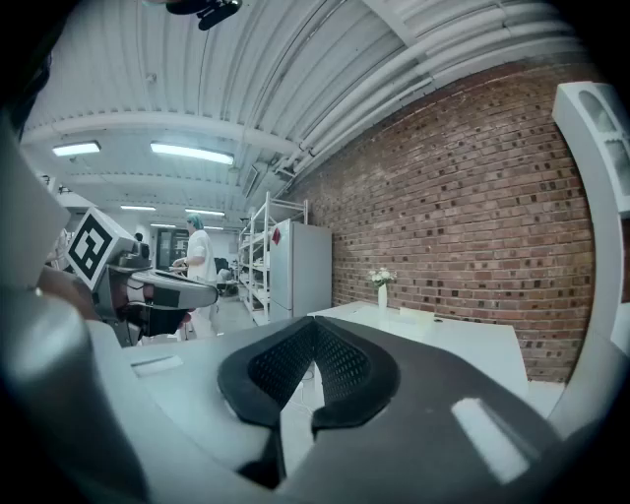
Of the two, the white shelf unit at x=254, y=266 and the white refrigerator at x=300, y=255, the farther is the white shelf unit.
